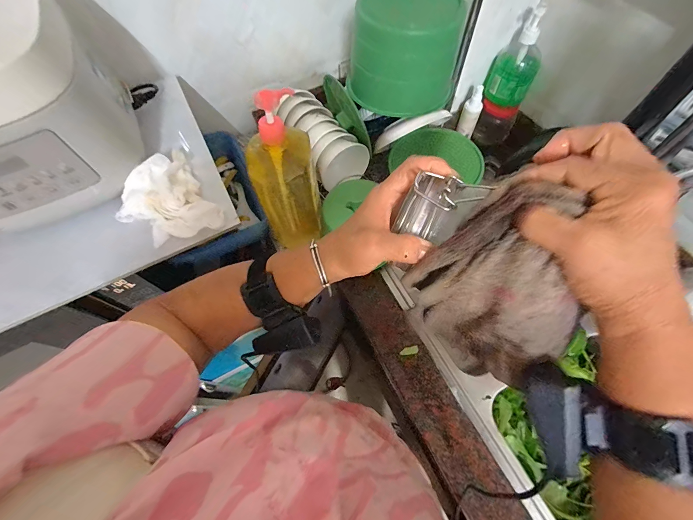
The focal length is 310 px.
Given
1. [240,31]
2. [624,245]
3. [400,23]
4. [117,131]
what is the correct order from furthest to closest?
[240,31]
[400,23]
[117,131]
[624,245]

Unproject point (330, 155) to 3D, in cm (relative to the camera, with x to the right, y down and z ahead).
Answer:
(-3.2, -20.2, 59.2)

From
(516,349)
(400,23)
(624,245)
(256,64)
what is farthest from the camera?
(256,64)

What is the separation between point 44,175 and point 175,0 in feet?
1.282

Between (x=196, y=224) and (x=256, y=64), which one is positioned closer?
(x=196, y=224)

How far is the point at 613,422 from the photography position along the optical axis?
0.636 ft

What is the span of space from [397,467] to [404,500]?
0.035 m

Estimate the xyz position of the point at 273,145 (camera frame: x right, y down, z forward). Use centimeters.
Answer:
(-10.4, -16.4, 43.9)

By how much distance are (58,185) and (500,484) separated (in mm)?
729

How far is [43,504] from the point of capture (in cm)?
14.2

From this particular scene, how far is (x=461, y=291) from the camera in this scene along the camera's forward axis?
0.240 m

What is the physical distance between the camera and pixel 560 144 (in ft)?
0.727

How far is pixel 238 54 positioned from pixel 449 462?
865mm

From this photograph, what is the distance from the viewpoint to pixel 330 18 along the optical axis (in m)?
0.686

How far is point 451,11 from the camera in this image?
49.3cm

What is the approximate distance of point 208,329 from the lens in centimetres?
31.8

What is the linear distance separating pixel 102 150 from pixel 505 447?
71.9 cm

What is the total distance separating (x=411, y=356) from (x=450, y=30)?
552mm

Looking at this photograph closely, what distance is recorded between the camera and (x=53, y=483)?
5.78 inches

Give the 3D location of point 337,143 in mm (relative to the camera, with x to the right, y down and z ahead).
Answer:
(-18, -229, 602)

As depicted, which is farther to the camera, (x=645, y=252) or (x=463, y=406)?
(x=463, y=406)

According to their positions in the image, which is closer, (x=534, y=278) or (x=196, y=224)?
(x=534, y=278)

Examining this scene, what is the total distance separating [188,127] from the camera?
51.6 centimetres
